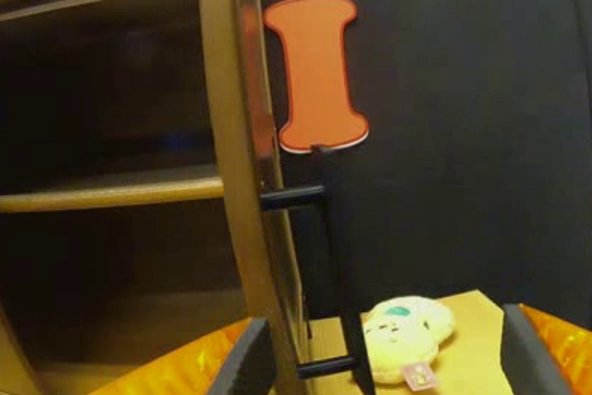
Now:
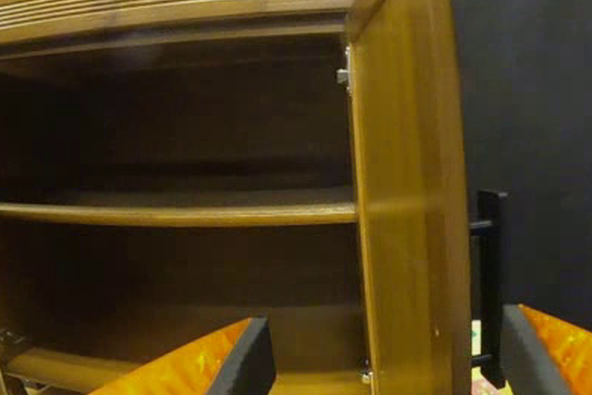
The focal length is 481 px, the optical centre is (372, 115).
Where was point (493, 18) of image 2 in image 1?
out of view
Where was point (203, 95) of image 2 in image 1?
[104, 72]
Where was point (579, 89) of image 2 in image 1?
[508, 43]
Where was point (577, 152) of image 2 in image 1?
[511, 109]
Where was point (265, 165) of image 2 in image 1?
[170, 142]
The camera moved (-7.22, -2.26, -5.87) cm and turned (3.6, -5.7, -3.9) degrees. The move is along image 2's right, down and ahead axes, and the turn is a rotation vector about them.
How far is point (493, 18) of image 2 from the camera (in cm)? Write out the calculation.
Same point in image 1: out of view, so can't triangulate
Depth by eye: about 103.8 cm
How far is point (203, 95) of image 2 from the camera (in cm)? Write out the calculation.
Same point in image 1: (104, 72)
Lens distortion: too large to triangulate
Depth by eye: about 84.3 cm
